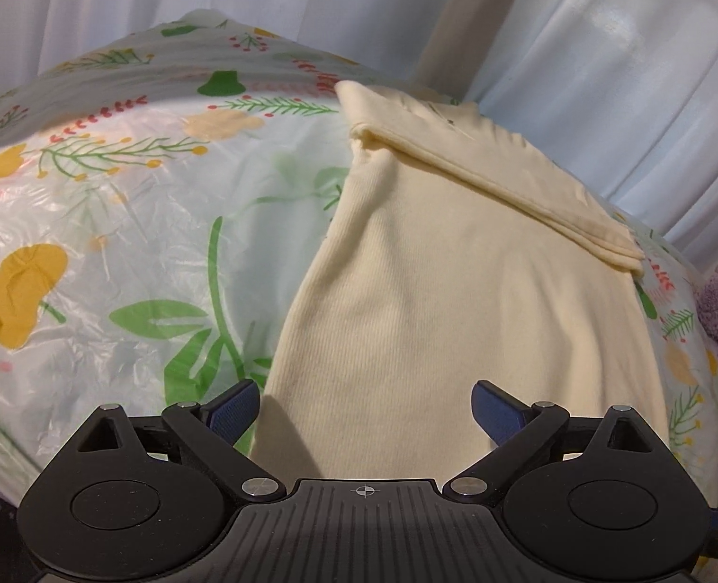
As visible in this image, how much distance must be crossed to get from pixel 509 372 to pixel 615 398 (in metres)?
0.111

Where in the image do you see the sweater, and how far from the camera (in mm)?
(458,294), 239 mm

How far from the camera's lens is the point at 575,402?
0.666ft

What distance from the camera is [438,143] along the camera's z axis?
13.90 inches

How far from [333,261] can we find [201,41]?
492 mm

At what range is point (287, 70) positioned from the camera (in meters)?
0.415

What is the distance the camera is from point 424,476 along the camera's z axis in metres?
0.156

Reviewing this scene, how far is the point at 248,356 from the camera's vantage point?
169 millimetres

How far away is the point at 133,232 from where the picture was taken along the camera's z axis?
192mm

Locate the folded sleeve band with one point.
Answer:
[496,175]

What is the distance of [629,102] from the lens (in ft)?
1.405

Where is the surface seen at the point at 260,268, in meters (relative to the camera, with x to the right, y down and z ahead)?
(-0.058, -0.014, 0.203)

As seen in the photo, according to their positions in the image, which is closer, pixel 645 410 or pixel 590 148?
pixel 645 410

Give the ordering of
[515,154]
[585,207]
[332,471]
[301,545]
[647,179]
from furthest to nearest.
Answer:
[647,179] → [515,154] → [585,207] → [332,471] → [301,545]

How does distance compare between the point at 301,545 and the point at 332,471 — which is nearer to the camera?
the point at 301,545

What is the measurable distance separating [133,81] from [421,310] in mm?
430

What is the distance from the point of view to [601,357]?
8.99 inches

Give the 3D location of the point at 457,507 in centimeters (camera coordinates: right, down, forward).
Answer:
(1.8, 3.9, 5.4)

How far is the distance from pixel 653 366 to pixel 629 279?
12.5 cm
